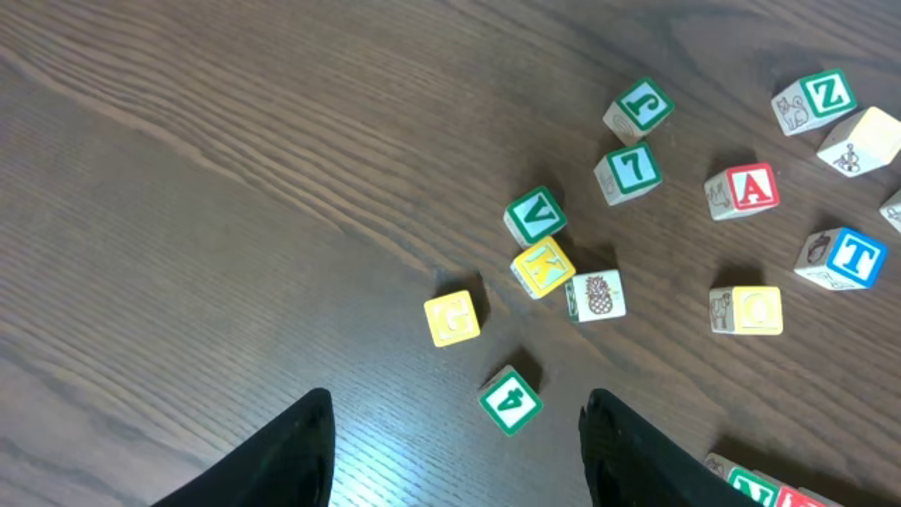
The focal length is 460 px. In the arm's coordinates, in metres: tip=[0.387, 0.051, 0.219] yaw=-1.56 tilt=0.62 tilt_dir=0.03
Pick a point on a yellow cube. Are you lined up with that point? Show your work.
Yellow cube: at (451, 317)
Going straight down, the gripper lands at: (457, 354)
Gap right in the picture: about -0.004 m
Gap up in the picture: about 0.025 m
Picture right, in the arm's axes = (cos(yaw), sin(yaw)) = (cos(-1.56), sin(-1.56)) = (0.011, -1.000)
Picture up, in the arm's axes = (-sin(yaw), cos(yaw)) = (1.000, 0.011)
Move = gap right * picture right + gap up * picture up = -0.004 * (0.011, -1.000) + 0.025 * (1.000, 0.011) = (0.025, 0.004) m
Goal = tip + move = (0.387, 0.051) + (0.025, 0.004) = (0.412, 0.055) m
Length of the move = sqrt(0.025^2 + 0.004^2) = 0.025 m
Lined up (within 0.02 m)? 0.025 >= 0.02, so no
